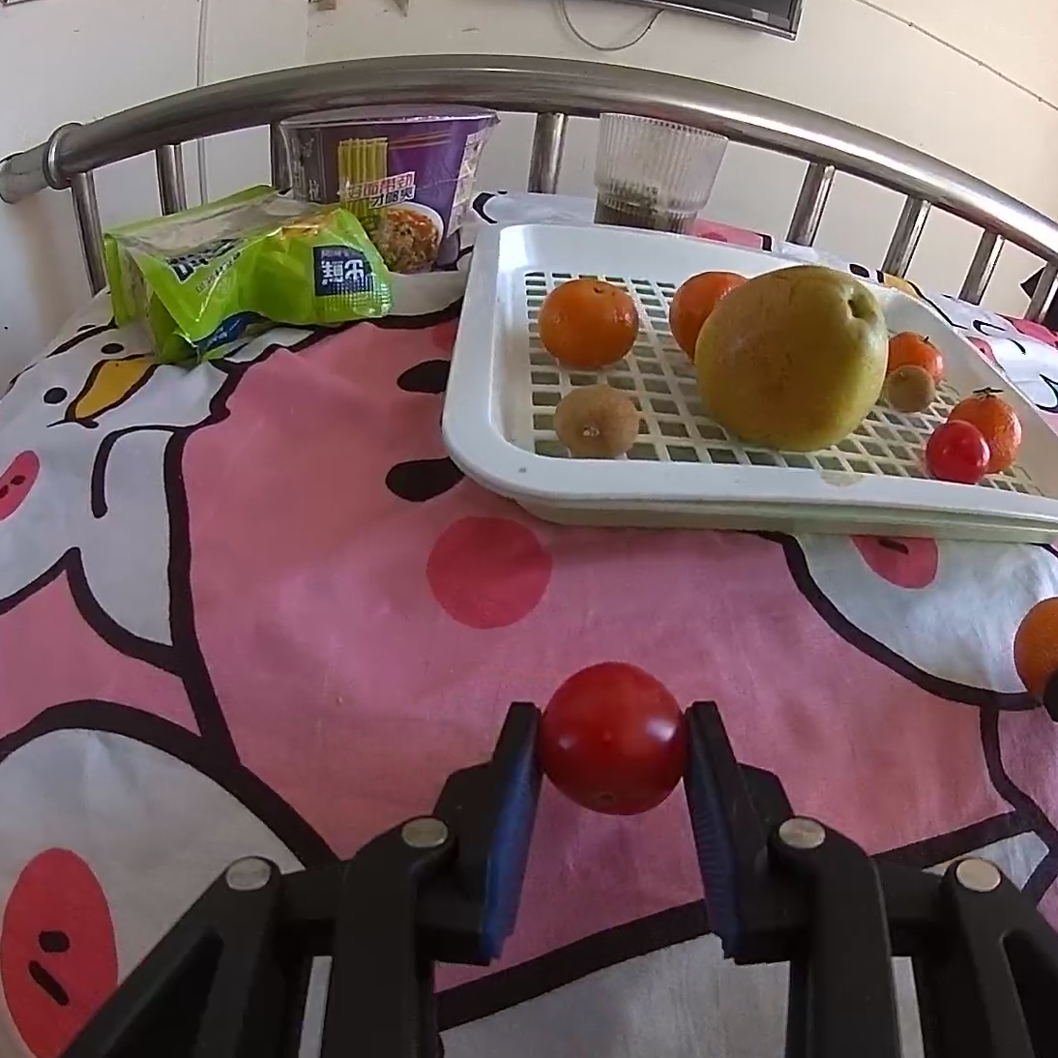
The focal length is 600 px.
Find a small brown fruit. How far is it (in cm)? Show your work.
Location: (595, 417)
Edge pixels: (553, 421), (639, 421)
Span in pixels = 639 − 553 = 86 px
Real span ≈ 2.8 cm
Depth = focal length × real span ÷ span in pixels = 600 × 2.8 ÷ 86 = 19.5 cm
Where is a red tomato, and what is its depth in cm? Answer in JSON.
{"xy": [610, 731], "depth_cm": 10.3}
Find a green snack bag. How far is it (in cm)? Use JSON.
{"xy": [213, 273], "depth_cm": 19.0}
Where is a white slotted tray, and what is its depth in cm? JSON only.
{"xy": [686, 470], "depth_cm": 16.1}
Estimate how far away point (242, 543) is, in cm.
15.9
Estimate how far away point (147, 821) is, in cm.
10.0
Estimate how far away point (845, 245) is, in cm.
150.3
